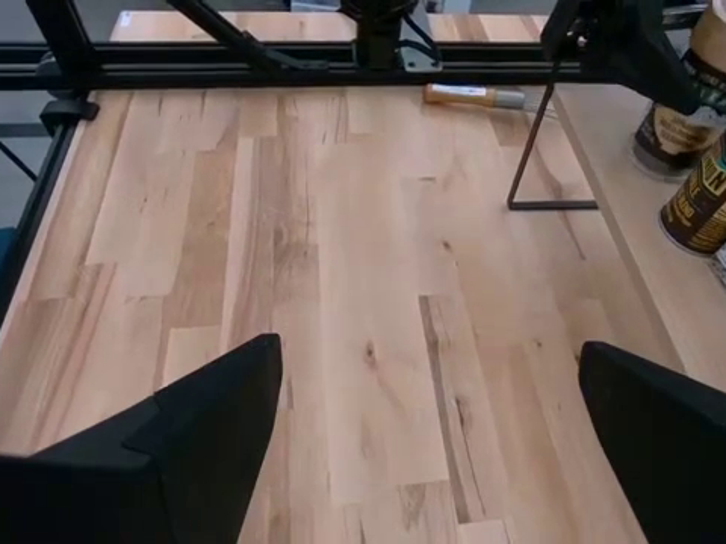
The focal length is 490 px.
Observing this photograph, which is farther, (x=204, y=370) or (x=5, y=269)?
(x=5, y=269)

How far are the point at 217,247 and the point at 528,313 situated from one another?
306 mm

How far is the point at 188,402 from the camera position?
0.242ft

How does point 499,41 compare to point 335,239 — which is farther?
point 499,41

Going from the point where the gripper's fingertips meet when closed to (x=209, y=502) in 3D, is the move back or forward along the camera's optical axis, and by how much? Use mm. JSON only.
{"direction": "back", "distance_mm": 34}

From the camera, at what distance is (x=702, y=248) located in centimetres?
30.5

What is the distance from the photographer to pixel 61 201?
20.35 inches

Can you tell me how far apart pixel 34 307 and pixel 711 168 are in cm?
53.1

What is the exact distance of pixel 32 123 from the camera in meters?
1.130

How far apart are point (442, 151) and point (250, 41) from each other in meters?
0.270

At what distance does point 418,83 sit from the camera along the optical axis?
0.649 m

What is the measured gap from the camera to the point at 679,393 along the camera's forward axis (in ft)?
0.250

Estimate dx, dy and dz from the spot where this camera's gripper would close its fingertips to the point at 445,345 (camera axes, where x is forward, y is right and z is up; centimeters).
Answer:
(32.4, 5.7, -4.5)

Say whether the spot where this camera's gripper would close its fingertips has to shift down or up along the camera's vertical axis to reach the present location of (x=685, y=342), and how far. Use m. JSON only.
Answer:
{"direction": "down", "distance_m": 0.021}

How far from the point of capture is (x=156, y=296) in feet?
1.489

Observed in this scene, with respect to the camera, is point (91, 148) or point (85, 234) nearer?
point (85, 234)

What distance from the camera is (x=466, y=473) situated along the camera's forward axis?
36.9 cm

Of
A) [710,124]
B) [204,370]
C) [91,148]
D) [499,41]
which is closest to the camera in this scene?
[204,370]

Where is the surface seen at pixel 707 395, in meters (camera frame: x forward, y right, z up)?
(0.076, 0.056, -0.020)

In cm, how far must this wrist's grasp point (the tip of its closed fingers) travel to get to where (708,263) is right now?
28.9

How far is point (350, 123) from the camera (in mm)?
602

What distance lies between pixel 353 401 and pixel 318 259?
148 millimetres

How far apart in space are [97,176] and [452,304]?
0.401 meters

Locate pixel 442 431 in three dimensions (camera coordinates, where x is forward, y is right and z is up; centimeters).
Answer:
(38.8, 6.4, -12.7)

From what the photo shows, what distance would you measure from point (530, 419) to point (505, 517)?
0.080 metres

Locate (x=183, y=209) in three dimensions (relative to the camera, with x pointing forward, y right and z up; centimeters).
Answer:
(51.5, -18.4, 6.5)

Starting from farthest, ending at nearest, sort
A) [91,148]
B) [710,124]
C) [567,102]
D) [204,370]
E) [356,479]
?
[91,148]
[567,102]
[356,479]
[710,124]
[204,370]
